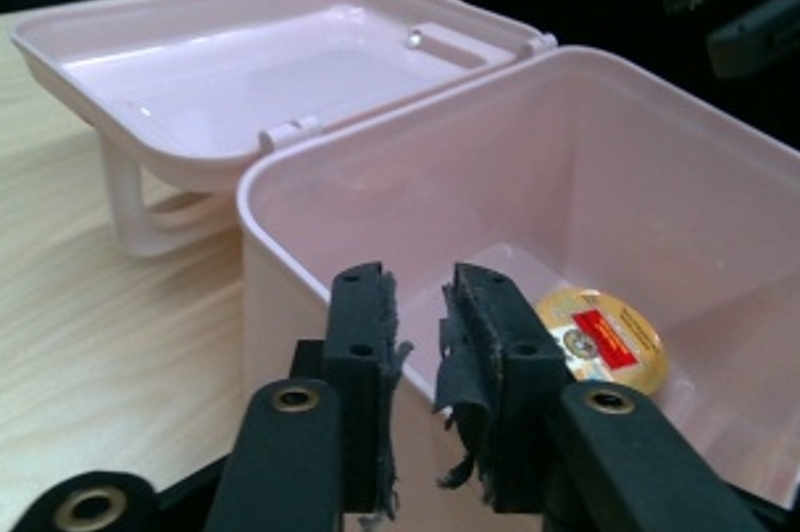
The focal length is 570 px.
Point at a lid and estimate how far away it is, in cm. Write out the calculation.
Location: (222, 67)
Edges: (64, 100), (516, 22)
Apparent size = sqrt((516 - 64)^2 + (100 - 22)^2) = 459 px
Physical size: about 22.2 cm
Depth = focal length * physical size / apparent size = 570 * 22.2 / 459 = 27.6 cm
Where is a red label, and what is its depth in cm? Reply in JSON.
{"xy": [617, 356], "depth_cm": 27.7}
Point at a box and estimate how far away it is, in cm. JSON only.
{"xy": [451, 140], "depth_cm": 24.4}
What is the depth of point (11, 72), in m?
0.39
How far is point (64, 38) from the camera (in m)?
0.26
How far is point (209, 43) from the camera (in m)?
0.30
